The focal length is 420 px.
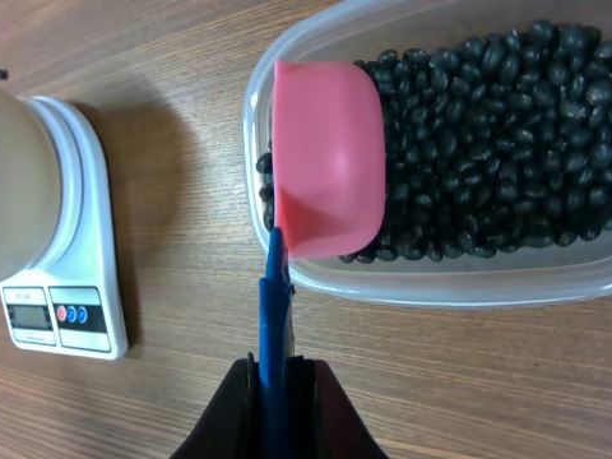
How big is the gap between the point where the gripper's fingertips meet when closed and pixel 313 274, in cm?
8.6

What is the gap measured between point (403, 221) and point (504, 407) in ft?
0.373

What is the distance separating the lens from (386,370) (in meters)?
0.239

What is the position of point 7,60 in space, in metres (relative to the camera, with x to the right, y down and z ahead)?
(-0.291, -0.165, 0.383)

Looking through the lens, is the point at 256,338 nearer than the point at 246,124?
No

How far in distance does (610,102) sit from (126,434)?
38.9 cm

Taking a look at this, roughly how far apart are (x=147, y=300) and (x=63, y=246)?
2.99 inches

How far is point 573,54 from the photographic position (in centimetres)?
16.1

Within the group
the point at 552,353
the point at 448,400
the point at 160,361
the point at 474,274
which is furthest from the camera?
the point at 160,361

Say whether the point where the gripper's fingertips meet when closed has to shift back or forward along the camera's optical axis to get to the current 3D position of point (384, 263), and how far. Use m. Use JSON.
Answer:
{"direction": "forward", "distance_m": 0.091}

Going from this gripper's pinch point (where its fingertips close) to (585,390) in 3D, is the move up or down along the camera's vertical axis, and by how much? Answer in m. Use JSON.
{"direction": "down", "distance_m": 0.041}

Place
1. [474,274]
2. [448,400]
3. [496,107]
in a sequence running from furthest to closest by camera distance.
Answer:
[448,400], [496,107], [474,274]

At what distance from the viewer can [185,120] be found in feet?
0.954

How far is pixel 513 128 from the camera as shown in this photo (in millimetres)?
175

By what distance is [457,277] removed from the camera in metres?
0.156

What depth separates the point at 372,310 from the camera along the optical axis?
24.0 centimetres

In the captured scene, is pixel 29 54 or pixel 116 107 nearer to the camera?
pixel 116 107

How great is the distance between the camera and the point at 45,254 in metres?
0.302

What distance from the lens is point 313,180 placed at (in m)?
0.128

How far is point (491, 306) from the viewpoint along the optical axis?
152mm

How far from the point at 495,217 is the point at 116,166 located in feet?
0.914

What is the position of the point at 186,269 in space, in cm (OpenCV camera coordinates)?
(-8.8, 2.9, 29.9)

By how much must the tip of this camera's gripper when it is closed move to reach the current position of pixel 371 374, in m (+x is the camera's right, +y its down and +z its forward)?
(0.043, 0.050, 0.148)

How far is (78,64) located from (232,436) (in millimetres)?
373

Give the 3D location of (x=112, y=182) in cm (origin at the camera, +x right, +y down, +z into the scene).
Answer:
(-15.7, -3.8, 32.7)

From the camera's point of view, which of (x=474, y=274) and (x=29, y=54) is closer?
(x=474, y=274)

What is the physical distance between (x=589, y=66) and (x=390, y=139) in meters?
0.077
